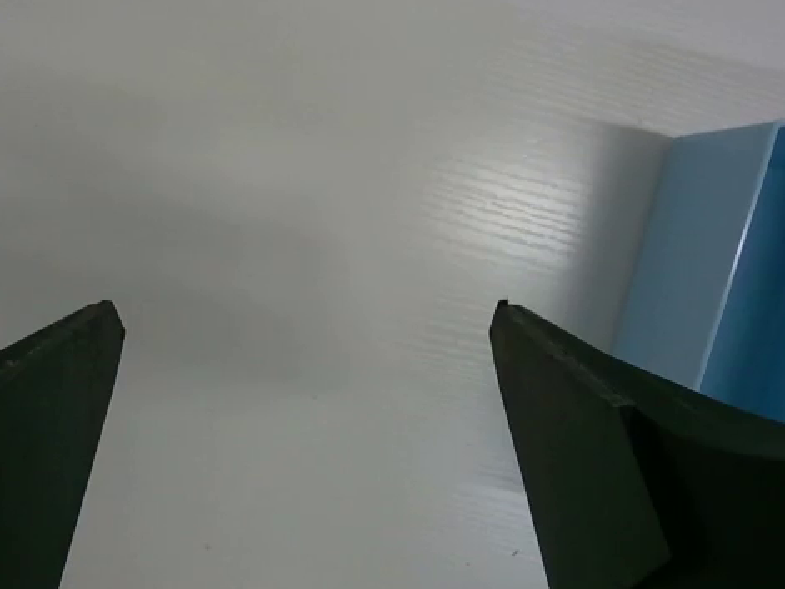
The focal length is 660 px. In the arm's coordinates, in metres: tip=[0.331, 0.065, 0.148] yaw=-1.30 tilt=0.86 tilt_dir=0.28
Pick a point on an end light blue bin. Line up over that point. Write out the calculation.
End light blue bin: pixel (744, 304)
Where the gripper would land: (319, 272)
Error right in the image ≈ 0.189 m
Error up in the image ≈ -0.016 m
Image right, in the arm's axes = (cos(yaw), sin(yaw)) = (cos(-1.30), sin(-1.30)) = (0.267, -0.964)
Image up, in the arm's axes = (-sin(yaw), cos(yaw)) = (0.964, 0.267)
Move = error right · image right + error up · image up = 0.189 · (0.267, -0.964) + (-0.016) · (0.964, 0.267) = (0.035, -0.186) m
Goal = tip + move = (0.331, 0.065) + (0.035, -0.186) = (0.366, -0.121) m
Length of the move = √(0.035² + (-0.186)²) = 0.189 m
Already lined up (within 0.02 m)? 0.189 ≥ 0.02, so no
